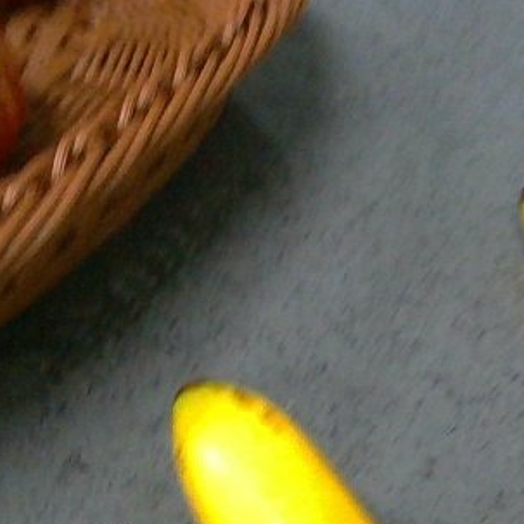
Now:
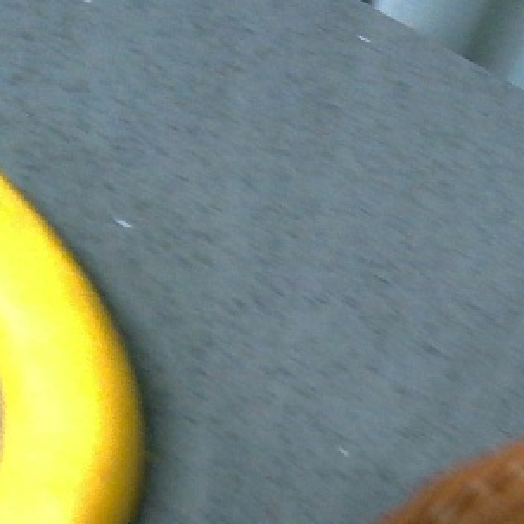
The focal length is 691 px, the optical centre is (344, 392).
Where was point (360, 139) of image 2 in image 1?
out of view
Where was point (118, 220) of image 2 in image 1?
out of view
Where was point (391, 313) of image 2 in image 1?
out of view
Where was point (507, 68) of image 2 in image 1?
out of view
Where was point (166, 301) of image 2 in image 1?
out of view
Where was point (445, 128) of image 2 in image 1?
out of view
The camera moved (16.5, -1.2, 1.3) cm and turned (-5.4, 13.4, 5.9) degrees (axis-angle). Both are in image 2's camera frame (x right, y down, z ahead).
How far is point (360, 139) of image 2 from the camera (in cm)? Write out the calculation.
Same point in image 1: out of view, so can't triangulate
Estimated depth ~ 31.9 cm
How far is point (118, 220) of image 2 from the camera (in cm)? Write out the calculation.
Same point in image 1: out of view, so can't triangulate
Estimated depth ~ 26.5 cm
